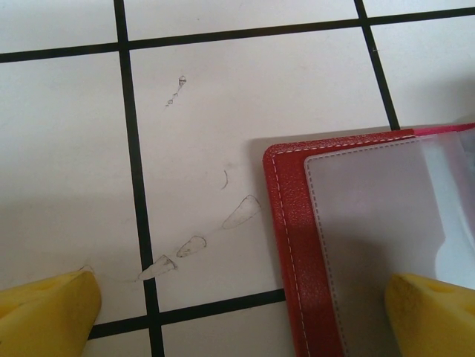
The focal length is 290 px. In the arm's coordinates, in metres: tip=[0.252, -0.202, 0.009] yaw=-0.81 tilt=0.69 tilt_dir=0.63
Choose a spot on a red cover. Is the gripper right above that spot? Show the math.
Red cover: pixel (315, 332)
Spot straight below the gripper: (238, 285)
Error right in the image ≈ 0.024 m
Error up in the image ≈ -0.014 m
Image right, in the arm's axes = (cos(yaw), sin(yaw)) = (cos(-0.81), sin(-0.81)) = (0.689, -0.724)
Image up, in the arm's axes = (-sin(yaw), cos(yaw)) = (0.724, 0.689)
Move = error right × image right + error up × image up = 0.024 × (0.689, -0.724) + (-0.014) × (0.724, 0.689) = (0.006, -0.027) m
Target = tip + move = (0.252, -0.202) + (0.006, -0.027) = (0.258, -0.229) m
Length of the move = √(0.006² + (-0.027)²) = 0.028 m
Lined up (within 0.02 m)? 0.028 ≥ 0.02, so no
